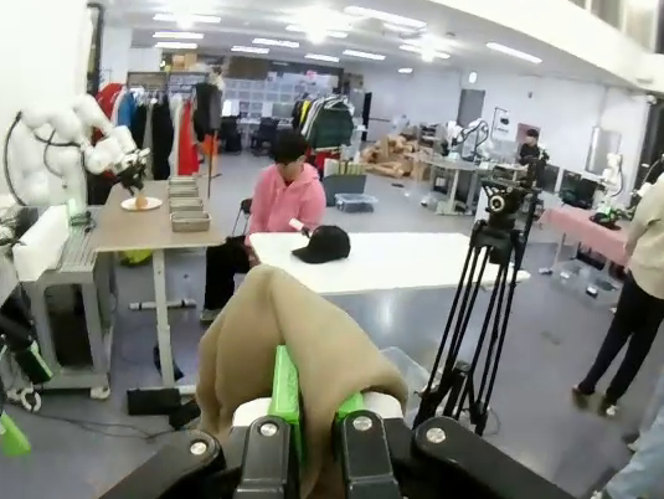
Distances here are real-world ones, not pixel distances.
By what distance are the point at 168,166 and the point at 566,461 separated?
3.389 meters

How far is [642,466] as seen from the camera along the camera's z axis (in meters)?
1.435

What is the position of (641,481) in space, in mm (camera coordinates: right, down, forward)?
(1348, 1006, 1444)

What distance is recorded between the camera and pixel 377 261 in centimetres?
189.1

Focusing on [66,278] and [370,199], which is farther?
[370,199]

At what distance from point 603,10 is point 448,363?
6095 mm

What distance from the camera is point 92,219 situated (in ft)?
7.698

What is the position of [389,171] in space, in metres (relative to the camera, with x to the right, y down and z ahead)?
(0.862, -1.176, 6.736)

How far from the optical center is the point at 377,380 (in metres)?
0.116

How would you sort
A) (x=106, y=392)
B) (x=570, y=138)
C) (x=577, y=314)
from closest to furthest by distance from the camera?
(x=106, y=392), (x=577, y=314), (x=570, y=138)

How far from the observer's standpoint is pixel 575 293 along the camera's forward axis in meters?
4.023

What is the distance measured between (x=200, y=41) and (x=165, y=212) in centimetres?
418.6

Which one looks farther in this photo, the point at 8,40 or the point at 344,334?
the point at 8,40

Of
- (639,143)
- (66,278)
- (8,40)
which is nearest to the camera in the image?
(66,278)

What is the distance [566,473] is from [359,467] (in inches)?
93.19

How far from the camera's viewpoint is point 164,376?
7.046ft

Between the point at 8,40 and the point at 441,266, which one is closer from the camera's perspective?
the point at 441,266

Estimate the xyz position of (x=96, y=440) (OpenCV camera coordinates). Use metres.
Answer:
(-1.102, 0.880, 1.769)

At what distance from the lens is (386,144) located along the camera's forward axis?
6.524m

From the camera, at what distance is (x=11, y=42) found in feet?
7.598

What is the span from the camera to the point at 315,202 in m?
2.231

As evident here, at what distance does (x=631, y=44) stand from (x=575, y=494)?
6.291 metres

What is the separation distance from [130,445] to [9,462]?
616 mm
